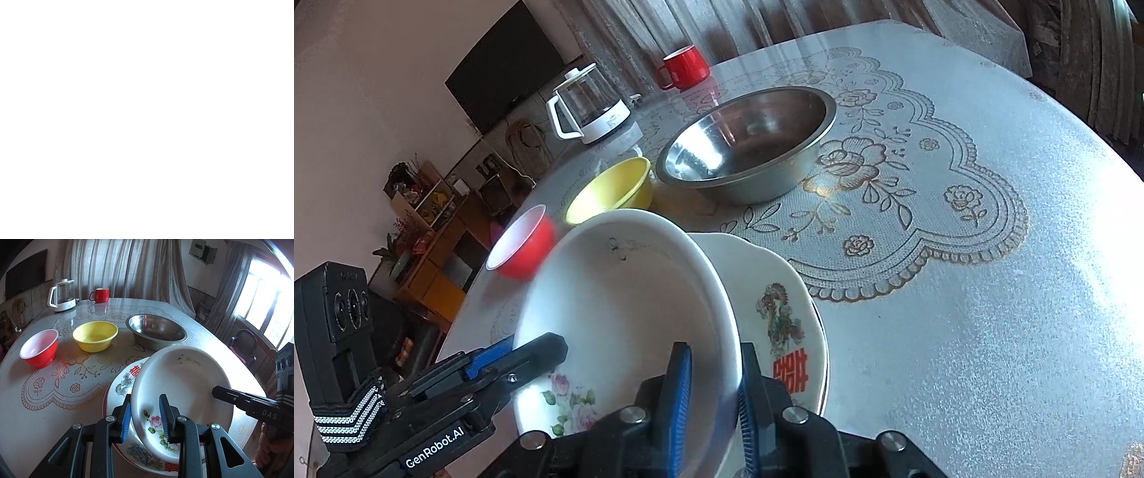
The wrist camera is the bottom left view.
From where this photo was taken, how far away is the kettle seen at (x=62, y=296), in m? It's about 1.124 metres away.
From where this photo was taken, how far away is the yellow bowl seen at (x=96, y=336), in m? It's about 0.293 metres away.
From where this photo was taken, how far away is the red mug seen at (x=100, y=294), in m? It's about 0.522 metres away.
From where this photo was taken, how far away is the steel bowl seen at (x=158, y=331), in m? It's about 0.356 metres away.
